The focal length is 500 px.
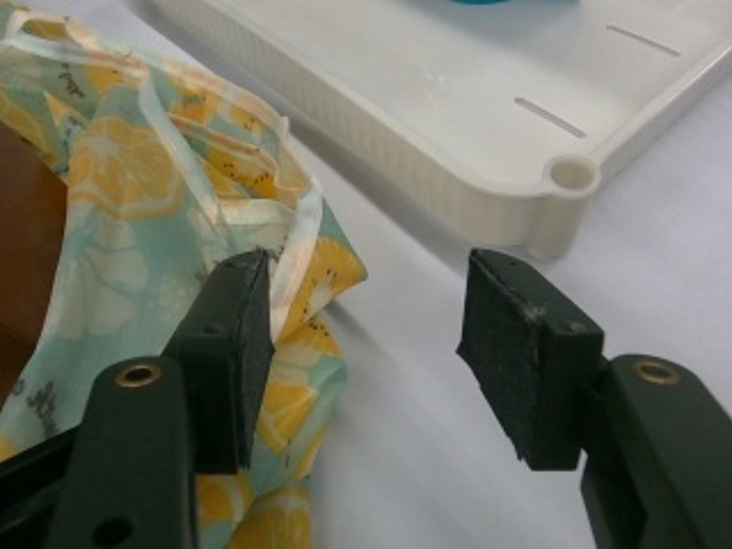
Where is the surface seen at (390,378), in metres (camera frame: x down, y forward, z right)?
(0.035, 0.167, 0.008)

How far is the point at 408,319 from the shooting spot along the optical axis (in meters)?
0.18

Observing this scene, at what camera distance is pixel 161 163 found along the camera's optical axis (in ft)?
0.48

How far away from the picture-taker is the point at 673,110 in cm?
18.2

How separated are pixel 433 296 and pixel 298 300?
0.07 m

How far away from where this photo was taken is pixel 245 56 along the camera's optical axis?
0.24 m

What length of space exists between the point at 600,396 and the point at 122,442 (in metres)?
0.06

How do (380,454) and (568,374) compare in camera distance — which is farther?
(380,454)

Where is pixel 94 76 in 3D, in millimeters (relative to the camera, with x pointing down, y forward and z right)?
(-86, 208, -117)

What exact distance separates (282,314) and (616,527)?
0.08 m

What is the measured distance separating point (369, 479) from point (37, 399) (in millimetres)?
97

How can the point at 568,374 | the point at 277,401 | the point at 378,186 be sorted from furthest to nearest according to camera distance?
the point at 378,186, the point at 277,401, the point at 568,374

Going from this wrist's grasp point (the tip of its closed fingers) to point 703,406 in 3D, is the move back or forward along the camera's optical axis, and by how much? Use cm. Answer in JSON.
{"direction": "back", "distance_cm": 5.1}

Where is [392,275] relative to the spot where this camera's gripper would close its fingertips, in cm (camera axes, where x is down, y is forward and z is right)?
(-0.6, 7.5, 0.7)

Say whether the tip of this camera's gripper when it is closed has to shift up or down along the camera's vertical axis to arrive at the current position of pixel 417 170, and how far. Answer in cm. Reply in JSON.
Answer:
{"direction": "up", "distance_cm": 4.4}

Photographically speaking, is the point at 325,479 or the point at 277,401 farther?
the point at 325,479

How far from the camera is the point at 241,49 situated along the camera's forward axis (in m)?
0.24

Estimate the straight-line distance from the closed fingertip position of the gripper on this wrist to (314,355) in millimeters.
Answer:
30

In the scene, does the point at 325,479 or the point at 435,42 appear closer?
the point at 325,479

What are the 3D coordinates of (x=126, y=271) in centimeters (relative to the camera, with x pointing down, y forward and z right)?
(-0.1, 11.2, -5.6)

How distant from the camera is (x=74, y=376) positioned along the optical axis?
0.09 metres

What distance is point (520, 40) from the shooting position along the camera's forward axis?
0.24 meters

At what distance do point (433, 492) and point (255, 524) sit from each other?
0.05 meters

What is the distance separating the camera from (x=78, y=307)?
0.320 feet

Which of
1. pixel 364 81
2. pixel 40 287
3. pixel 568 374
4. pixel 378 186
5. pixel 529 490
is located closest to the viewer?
pixel 568 374

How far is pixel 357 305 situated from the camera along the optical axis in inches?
7.22

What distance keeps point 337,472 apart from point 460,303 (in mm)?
71
